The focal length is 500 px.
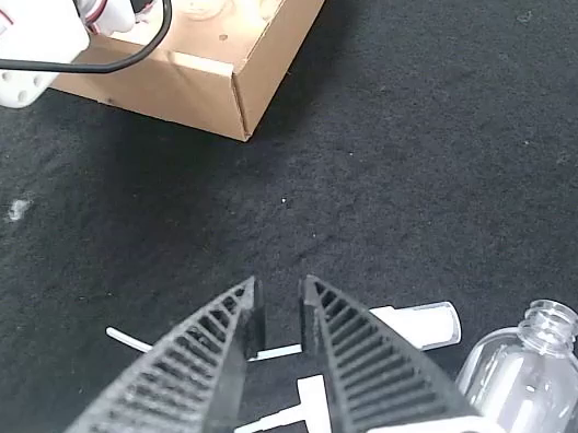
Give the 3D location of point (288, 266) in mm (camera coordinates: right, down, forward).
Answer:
(0, 24, 238)

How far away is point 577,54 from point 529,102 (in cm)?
5.0

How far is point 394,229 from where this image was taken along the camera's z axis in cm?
24.4

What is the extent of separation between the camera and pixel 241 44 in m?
0.32

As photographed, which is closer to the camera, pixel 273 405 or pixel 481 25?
pixel 273 405

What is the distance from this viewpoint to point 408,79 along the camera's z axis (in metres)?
0.29

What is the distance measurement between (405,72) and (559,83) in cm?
8.6

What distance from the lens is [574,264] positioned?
0.23 metres

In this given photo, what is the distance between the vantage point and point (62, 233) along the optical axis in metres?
0.26

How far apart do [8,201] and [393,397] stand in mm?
249

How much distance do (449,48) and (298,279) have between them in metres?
0.17

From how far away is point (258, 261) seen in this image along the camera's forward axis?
241mm

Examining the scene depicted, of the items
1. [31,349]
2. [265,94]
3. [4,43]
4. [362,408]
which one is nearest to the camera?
[362,408]

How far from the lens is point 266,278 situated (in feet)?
0.78

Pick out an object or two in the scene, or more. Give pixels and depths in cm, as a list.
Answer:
- open bottle [527, 384]: 17.0 cm
- table [483, 120]: 27.0 cm

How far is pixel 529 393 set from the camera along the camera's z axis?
6.64 inches

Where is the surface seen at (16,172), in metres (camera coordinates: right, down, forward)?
(-0.149, -0.024, 0.277)

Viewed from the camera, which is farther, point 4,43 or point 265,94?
point 265,94
